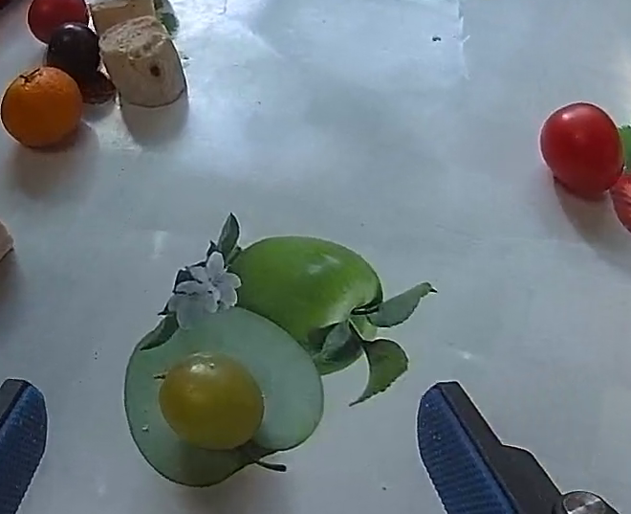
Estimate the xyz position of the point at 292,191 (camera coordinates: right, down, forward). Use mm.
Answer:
(-8, -23, 210)

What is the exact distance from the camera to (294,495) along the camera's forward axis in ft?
0.50

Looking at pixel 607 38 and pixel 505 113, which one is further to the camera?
pixel 607 38

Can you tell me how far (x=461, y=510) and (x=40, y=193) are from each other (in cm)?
19.0

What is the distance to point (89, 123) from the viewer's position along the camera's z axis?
0.769 ft

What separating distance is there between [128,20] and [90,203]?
0.291 ft

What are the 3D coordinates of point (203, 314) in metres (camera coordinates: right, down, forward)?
(-0.035, 0.018, 0.183)

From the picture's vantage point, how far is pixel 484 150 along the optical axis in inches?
8.71

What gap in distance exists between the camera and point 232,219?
8.02 inches

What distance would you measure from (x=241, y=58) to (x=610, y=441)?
0.21 meters

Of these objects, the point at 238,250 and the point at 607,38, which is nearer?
the point at 238,250

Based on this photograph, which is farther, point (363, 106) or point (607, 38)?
point (607, 38)

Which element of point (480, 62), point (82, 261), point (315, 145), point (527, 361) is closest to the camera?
point (527, 361)

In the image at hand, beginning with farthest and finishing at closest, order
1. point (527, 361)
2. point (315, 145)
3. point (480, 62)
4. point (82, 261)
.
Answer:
point (480, 62)
point (315, 145)
point (82, 261)
point (527, 361)

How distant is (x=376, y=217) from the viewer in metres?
0.20

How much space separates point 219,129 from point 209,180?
2.7cm

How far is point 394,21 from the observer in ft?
0.89

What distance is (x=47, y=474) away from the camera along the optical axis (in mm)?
152

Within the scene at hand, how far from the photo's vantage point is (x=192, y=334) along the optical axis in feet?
0.59

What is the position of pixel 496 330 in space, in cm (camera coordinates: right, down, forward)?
(5.7, 2.3, 17.8)

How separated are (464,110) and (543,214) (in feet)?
0.19

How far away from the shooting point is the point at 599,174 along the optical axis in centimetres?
19.4

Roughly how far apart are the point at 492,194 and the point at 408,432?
0.09 meters
